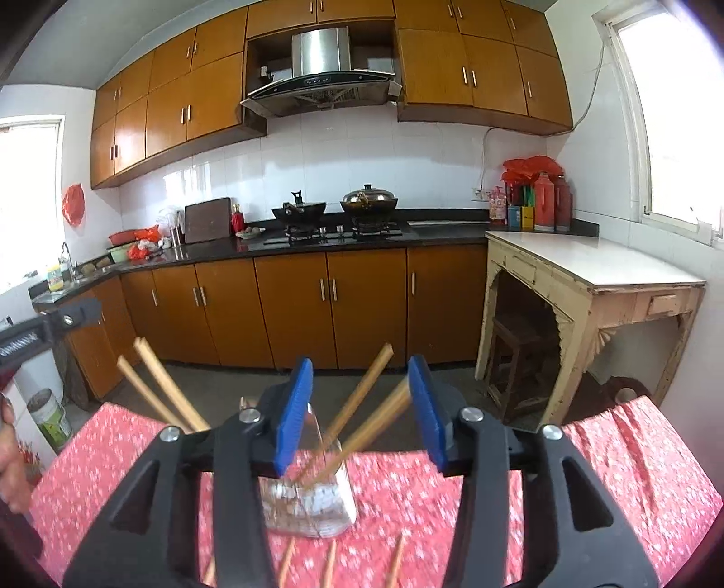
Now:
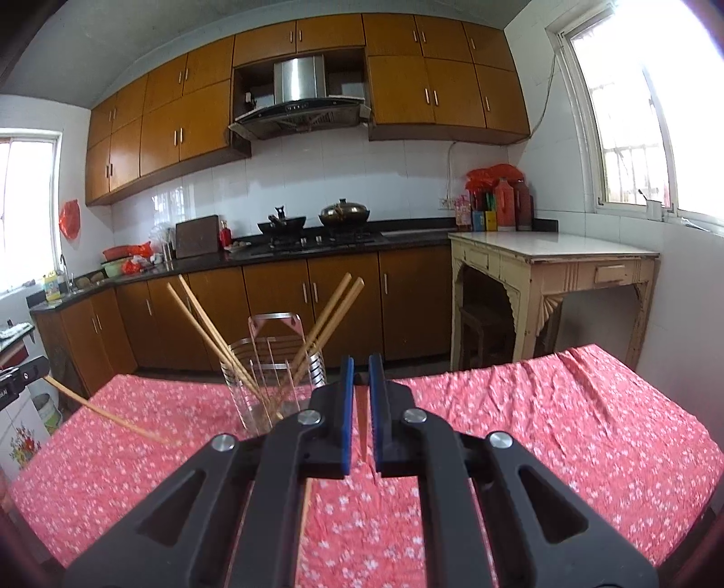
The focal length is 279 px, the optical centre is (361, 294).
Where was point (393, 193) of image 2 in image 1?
[423, 180]
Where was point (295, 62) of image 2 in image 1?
[316, 34]
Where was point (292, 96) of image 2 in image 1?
[312, 70]
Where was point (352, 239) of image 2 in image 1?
[377, 231]
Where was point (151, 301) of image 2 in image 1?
[157, 291]
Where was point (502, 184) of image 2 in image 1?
[542, 179]
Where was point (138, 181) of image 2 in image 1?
[144, 162]
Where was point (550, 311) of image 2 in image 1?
[601, 345]
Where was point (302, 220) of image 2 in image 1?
[322, 206]
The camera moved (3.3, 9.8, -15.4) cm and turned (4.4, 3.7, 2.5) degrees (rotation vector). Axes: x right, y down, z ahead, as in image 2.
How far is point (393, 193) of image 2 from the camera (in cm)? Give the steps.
Same point in image 1: (423, 180)
Lens distortion: too large to triangulate
Estimated depth: about 190.0 cm
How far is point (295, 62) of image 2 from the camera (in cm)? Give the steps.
Same point in image 1: (316, 34)
Lens distortion: too large to triangulate
Estimated depth: about 131.3 cm
